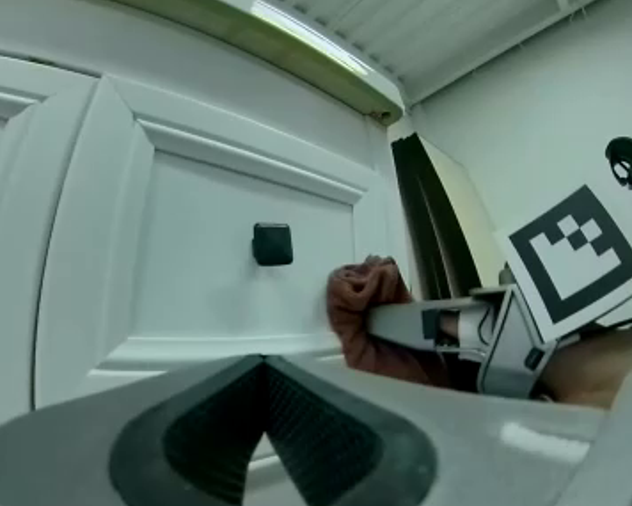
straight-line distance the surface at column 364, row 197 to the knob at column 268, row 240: 14.2 centimeters.
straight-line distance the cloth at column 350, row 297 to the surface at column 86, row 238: 19.0 centimeters.
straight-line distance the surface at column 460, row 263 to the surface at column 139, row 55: 185.6 centimeters.
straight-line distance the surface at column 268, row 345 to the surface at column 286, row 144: 16.6 centimeters.
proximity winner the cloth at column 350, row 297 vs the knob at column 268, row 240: The knob.
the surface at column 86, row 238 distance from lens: 11.5 centimeters.
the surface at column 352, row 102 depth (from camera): 31.5 centimeters.
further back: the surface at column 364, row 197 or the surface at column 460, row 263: The surface at column 460, row 263.
